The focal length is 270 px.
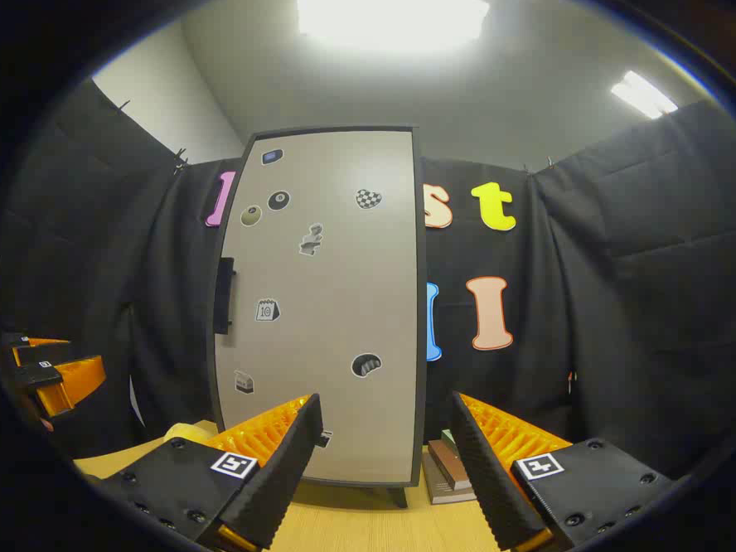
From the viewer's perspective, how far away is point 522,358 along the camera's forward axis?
2.735 ft

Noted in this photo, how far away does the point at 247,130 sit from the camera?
2.38m

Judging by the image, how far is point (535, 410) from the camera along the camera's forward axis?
0.72m

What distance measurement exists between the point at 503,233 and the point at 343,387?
0.98 m

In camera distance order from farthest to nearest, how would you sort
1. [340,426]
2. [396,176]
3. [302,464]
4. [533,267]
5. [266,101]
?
[266,101]
[533,267]
[396,176]
[340,426]
[302,464]

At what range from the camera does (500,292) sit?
3.111ft

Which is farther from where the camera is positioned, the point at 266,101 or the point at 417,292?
the point at 266,101

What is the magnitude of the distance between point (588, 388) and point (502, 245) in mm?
727

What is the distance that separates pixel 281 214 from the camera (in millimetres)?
457

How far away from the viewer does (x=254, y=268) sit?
1.433 feet

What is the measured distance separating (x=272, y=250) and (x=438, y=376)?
2.641ft

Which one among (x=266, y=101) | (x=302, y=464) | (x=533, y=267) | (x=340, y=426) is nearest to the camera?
(x=302, y=464)

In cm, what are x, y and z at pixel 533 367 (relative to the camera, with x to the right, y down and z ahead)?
(61.0, 38.3, 78.6)

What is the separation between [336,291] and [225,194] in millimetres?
946

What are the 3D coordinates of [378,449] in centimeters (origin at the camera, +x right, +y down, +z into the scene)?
(1.1, 33.0, 35.5)

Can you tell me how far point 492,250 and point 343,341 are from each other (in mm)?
855

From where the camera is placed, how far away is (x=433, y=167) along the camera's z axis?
1167 mm

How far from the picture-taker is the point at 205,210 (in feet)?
3.17

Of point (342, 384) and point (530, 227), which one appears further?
point (530, 227)

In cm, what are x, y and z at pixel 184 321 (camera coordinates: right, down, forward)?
(-69.2, 17.9, 80.3)

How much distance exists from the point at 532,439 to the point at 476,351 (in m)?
0.94

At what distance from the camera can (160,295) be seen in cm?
79.0

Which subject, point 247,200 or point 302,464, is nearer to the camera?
point 302,464
